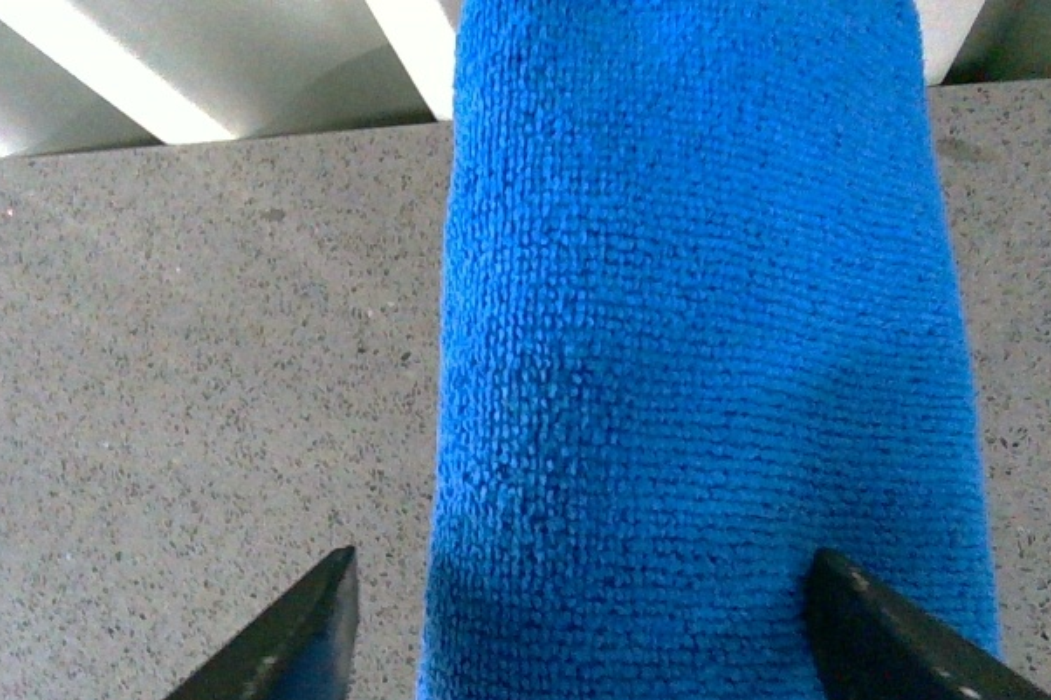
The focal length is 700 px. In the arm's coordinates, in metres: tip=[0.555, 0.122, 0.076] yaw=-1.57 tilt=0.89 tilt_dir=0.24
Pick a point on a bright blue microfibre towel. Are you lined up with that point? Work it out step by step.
Bright blue microfibre towel: at (702, 421)
Where the gripper would land if lowered straight down: (570, 576)
Offset right in the picture ~ 0.020 m
Offset up in the picture ~ 0.020 m
Picture right, in the arm's axes = (cos(yaw), sin(yaw)) = (cos(-1.57), sin(-1.57)) = (0.001, -1.000)
Picture up, in the arm's axes = (-sin(yaw), cos(yaw)) = (1.000, 0.001)
Move = offset right * picture right + offset up * picture up = 0.020 * (0.001, -1.000) + 0.020 * (1.000, 0.001) = (0.020, -0.020) m
New position = tip + move = (0.555, 0.122) + (0.020, -0.020) = (0.575, 0.102) m
Length of the move = sqrt(0.020**2 + (-0.020)**2) = 0.028 m
Lined up (within 0.02 m)? 0.028 >= 0.02, so no
